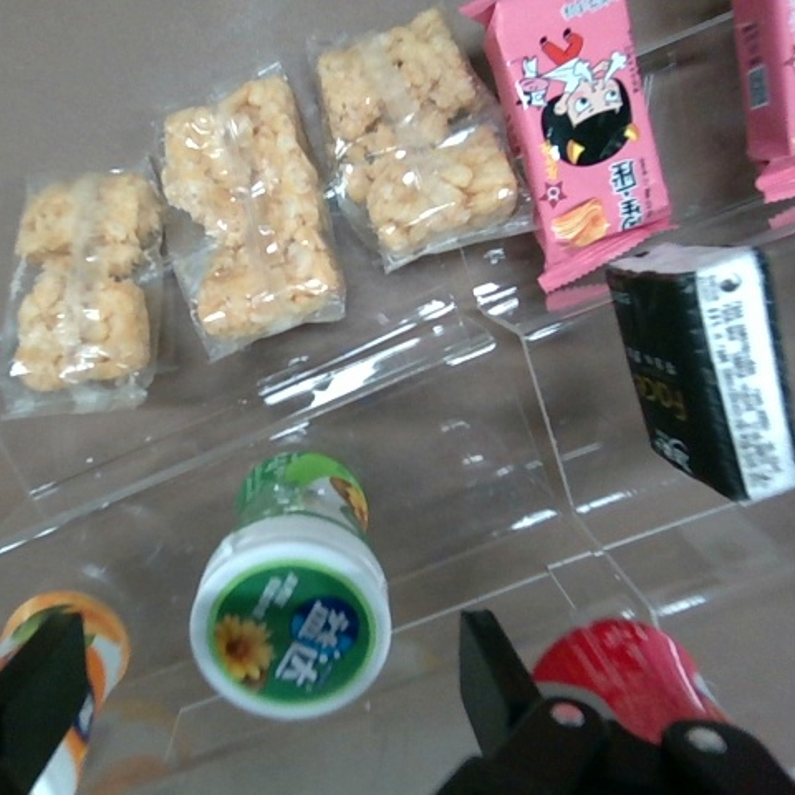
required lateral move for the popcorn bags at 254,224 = Left
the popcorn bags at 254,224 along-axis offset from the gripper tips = 0.13 meters
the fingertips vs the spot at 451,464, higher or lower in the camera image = Lower
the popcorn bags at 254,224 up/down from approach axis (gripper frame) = Up 0.11 meters
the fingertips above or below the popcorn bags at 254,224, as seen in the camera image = Below
